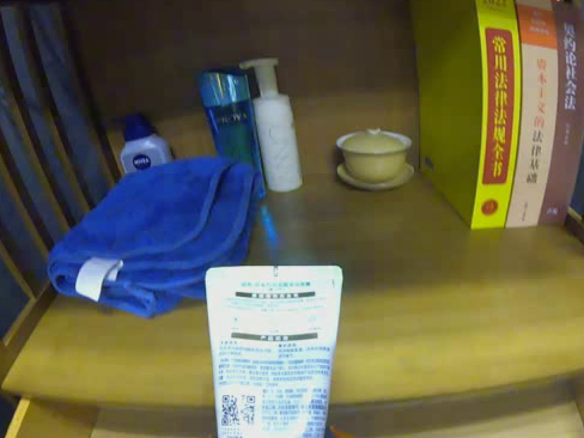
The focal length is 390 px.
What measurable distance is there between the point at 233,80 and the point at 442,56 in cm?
23.5

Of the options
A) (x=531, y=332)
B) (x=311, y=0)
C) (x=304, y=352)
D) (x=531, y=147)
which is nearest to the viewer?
(x=304, y=352)

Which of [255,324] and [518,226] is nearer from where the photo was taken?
[255,324]

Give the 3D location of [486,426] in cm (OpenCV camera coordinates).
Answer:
(18.3, 20.5, 27.6)

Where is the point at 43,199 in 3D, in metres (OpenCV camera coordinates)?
(-0.284, -0.039, 0.390)

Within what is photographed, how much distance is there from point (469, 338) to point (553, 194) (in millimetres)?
230

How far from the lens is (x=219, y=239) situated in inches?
13.26

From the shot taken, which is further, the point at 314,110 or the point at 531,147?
the point at 314,110

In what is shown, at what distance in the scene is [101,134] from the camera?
510 millimetres

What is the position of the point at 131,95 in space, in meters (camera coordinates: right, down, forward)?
(-0.218, -0.208, 0.493)

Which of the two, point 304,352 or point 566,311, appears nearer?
point 304,352

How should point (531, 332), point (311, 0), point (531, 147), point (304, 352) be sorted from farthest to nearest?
point (311, 0) → point (531, 147) → point (531, 332) → point (304, 352)

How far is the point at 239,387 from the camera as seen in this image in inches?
4.35

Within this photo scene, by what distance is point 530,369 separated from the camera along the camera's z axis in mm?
220

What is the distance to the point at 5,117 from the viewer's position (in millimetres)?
331

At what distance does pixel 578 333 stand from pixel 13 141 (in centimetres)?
58.1

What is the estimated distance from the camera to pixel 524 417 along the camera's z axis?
0.910 feet

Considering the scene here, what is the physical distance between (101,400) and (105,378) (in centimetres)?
2.3

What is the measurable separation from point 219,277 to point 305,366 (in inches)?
1.63

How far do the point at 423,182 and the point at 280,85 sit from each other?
0.23m

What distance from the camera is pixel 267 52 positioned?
0.47 metres

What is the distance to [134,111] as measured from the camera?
506 millimetres

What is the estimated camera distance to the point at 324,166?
1.811 ft
